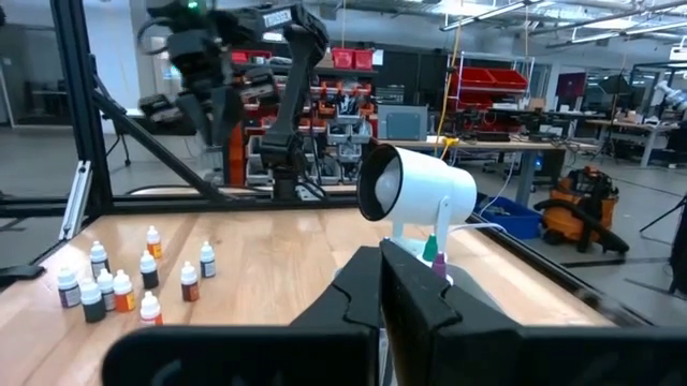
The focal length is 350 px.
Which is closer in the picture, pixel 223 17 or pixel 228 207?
pixel 223 17

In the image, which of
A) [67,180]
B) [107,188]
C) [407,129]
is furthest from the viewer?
[67,180]

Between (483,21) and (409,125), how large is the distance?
3.69 meters

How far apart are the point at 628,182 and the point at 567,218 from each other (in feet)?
9.40

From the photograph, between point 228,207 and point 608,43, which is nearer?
point 228,207

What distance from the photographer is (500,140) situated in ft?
9.11

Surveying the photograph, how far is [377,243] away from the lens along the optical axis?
605mm

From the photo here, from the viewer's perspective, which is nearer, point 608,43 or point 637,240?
point 637,240

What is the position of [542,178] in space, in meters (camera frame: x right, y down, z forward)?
(2.128, -0.177, 3.729)

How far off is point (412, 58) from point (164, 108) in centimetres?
482.0

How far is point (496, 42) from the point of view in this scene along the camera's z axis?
5.09 metres

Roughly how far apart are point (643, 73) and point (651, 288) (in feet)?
13.43

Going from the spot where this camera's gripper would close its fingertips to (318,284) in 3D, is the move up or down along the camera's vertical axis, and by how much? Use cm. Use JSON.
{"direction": "down", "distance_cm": 10.4}

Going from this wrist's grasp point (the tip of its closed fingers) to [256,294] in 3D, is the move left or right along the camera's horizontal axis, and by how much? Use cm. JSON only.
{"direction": "left", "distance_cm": 12.6}

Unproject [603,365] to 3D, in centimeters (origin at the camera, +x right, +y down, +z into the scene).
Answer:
(2.7, 1.8, 3.6)

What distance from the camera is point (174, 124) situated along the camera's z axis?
486mm

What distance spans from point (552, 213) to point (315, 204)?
2.57 meters

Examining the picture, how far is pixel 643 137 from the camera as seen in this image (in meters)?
4.77

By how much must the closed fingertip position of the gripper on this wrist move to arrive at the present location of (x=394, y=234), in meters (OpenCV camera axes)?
(0.072, 0.048, 0.480)

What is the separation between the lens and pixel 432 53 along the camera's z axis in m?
4.84

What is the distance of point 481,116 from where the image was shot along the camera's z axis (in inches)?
129.37

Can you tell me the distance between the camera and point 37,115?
14.219ft

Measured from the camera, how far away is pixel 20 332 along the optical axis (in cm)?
35.7

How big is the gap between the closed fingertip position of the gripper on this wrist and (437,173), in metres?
0.38

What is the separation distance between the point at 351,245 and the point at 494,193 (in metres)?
3.22

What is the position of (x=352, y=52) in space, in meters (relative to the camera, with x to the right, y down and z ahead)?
(0.044, -0.928, 2.246)

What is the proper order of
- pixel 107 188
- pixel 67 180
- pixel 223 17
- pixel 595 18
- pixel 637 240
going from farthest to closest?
pixel 595 18 > pixel 67 180 > pixel 637 240 > pixel 107 188 > pixel 223 17
